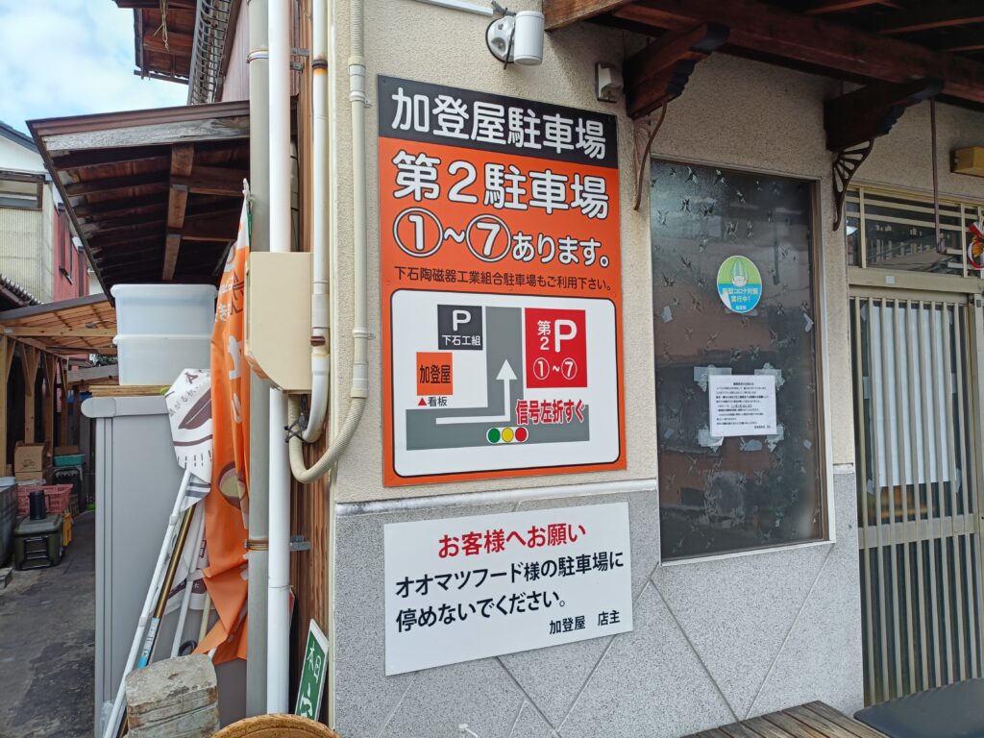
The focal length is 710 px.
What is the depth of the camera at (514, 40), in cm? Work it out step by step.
Edge pixels: (485, 37), (544, 37)
Real size ≈ 17.4 cm
Size in pixels = 544 - 485 = 59 px
Depth = focal length * real size / size in pixels = 710 * 17.4 / 59 = 209.4 cm
